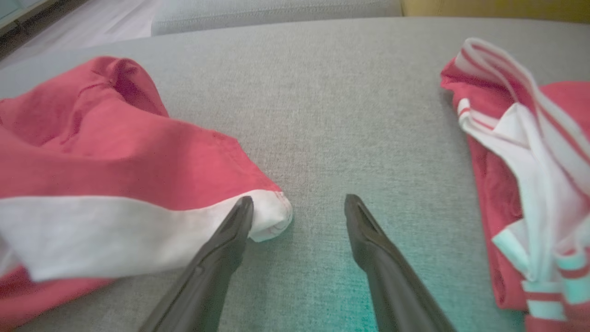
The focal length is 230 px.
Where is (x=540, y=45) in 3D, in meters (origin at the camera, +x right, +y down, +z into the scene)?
(0.252, -0.143, 0.216)

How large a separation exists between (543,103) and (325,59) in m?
0.17

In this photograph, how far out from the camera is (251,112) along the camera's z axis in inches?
7.11

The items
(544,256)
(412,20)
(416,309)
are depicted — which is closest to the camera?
(416,309)

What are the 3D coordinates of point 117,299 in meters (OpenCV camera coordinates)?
(-0.098, 0.064, 0.121)

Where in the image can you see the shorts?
[115, 151]

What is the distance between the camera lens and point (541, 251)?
89 millimetres

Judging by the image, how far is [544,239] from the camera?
0.291ft

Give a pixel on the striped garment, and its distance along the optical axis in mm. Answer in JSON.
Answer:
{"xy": [516, 151], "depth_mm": 115}

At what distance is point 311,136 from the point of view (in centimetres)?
16.0

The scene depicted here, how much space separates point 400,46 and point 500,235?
200 mm

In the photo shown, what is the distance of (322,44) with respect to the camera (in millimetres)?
236

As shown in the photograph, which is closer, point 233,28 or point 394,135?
point 394,135

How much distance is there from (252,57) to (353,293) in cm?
23.3

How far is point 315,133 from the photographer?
0.530ft

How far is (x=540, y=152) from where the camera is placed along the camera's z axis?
10.7 cm

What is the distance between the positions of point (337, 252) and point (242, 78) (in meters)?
0.18

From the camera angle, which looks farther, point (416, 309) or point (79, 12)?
point (79, 12)

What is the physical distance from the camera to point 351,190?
13.6 cm
